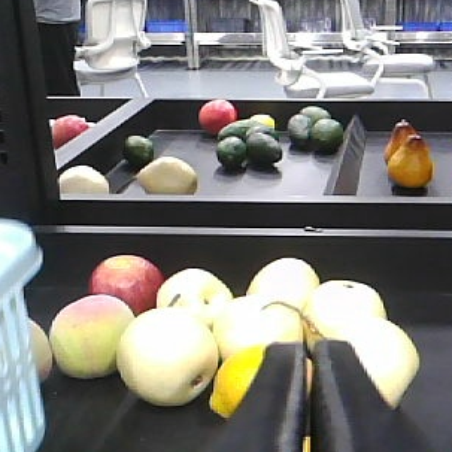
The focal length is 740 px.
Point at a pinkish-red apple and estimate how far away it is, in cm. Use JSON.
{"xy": [215, 114], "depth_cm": 155.9}
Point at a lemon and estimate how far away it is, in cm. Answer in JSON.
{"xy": [236, 375], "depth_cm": 58.7}
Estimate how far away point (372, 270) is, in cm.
85.4
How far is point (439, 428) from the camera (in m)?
0.609
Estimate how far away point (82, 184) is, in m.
1.058
